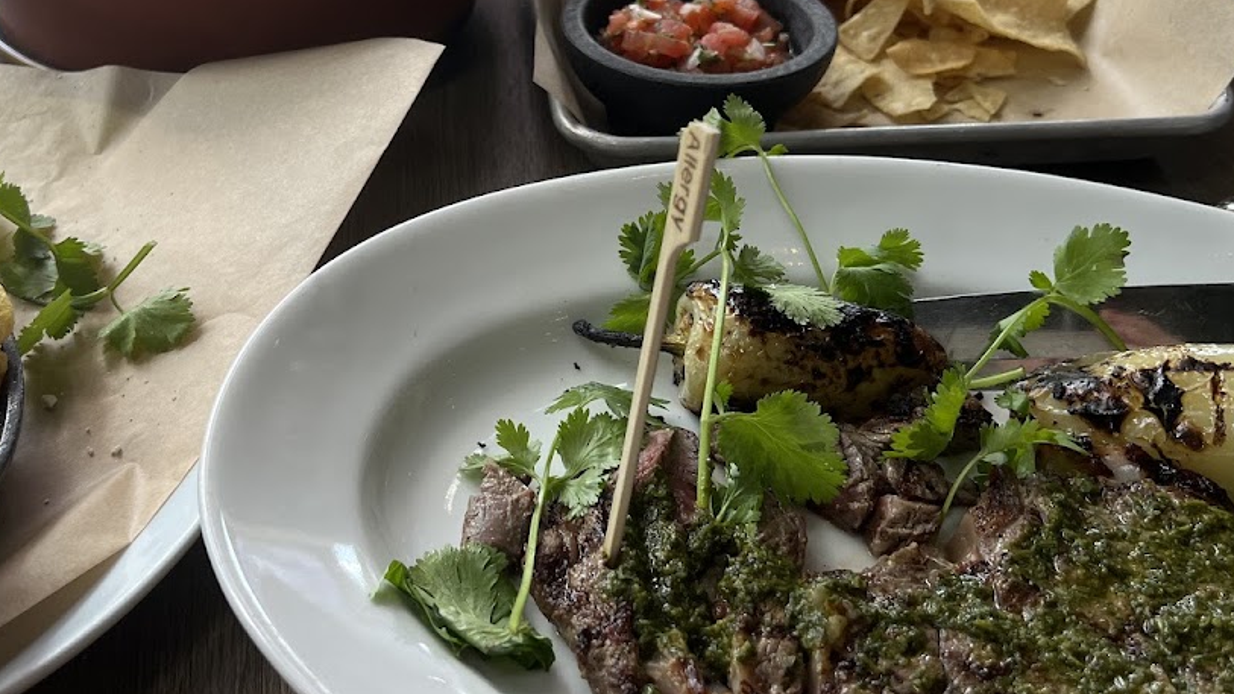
Length of the wooden skewer pick at (659, 316) (longest side)? 10 cm.
Of the wooden skewer pick at (659, 316) and the parchment paper liner at (1120, 31), which sits deeper in the scene? The parchment paper liner.
Tell me how far it is between the wooden skewer pick at (659, 316) and the metal serving tray at (893, 134). 20 cm.
